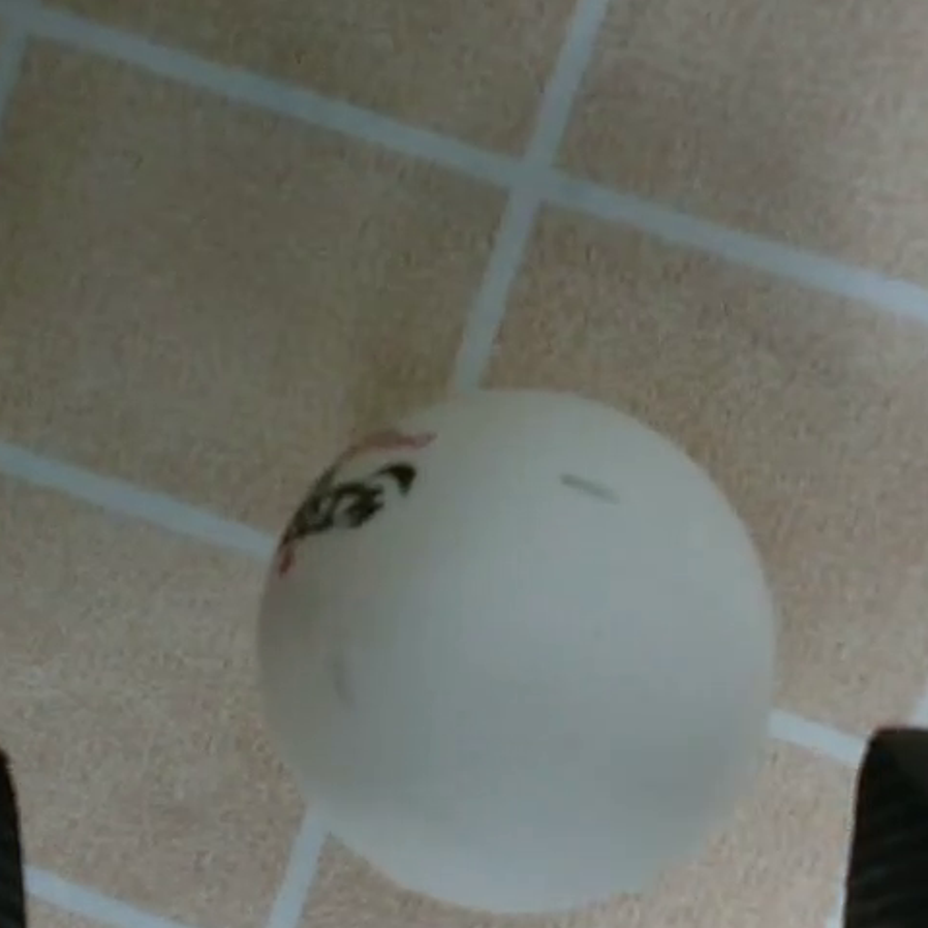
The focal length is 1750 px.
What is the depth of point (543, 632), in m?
0.12
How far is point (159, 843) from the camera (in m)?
0.17
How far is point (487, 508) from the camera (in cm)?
12.1
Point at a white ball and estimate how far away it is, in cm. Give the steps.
Location: (516, 597)
Edge pixels: (517, 392), (517, 911)
Apparent span = 911 - 392 = 519 px
Physical span ~ 3.8 cm
Distance from the camera = focal length * physical span / apparent span = 1750 * 3.8 / 519 = 12.8 cm
